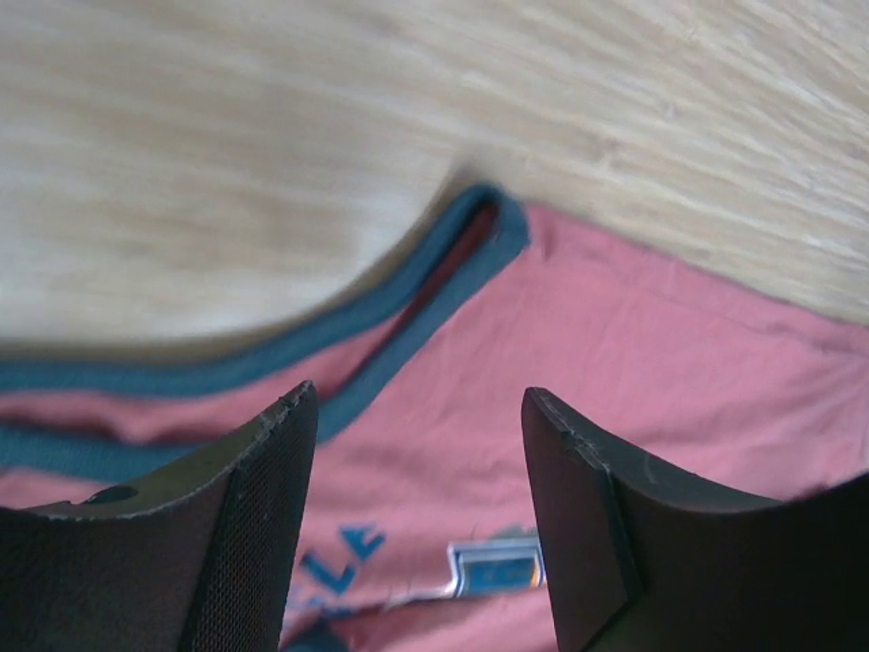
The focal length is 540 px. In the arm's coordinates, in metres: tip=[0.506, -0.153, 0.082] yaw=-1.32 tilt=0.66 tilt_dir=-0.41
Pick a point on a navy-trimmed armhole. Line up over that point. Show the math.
Navy-trimmed armhole: at (88, 455)
Where the gripper would land: (356, 324)
Offset right in the image ≈ -0.094 m
Offset up in the image ≈ -0.031 m
Image right, in the arm's axes = (cos(yaw), sin(yaw)) = (cos(-1.32), sin(-1.32)) = (0.248, -0.969)
Image up, in the arm's axes = (-sin(yaw), cos(yaw)) = (0.969, 0.248)
Move = offset right × image right + offset up × image up = -0.094 × (0.248, -0.969) + (-0.031) × (0.969, 0.248) = (-0.053, 0.083) m
Target = tip + move = (0.506, -0.153) + (-0.053, 0.083) = (0.453, -0.070) m
Length of the move = √((-0.053)² + 0.083²) = 0.098 m
Lined up before moving (within 0.02 m)? 0.098 ≥ 0.02, so no
